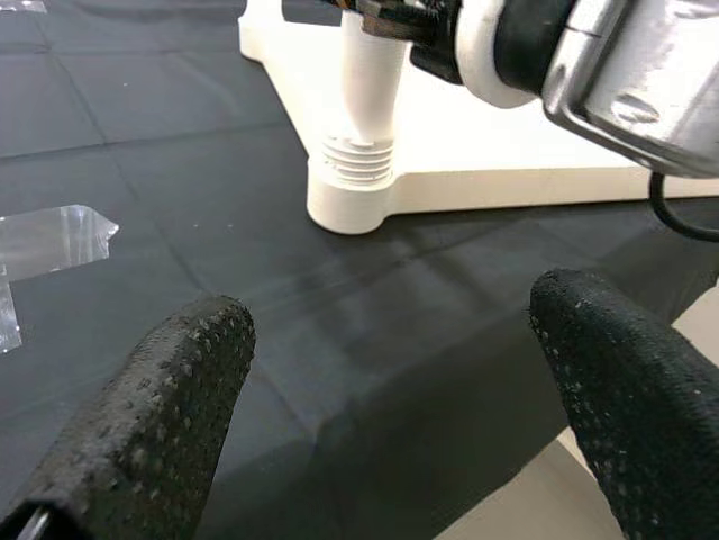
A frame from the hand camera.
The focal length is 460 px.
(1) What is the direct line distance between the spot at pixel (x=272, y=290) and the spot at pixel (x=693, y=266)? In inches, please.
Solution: The vector from the spot at pixel (x=272, y=290) to the spot at pixel (x=693, y=266) has a length of 13.4 in.
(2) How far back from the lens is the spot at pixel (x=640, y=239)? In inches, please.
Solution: From where the picture was taken, the spot at pixel (x=640, y=239) is about 13.2 in away.
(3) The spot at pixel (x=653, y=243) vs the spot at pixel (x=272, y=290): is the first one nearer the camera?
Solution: No.
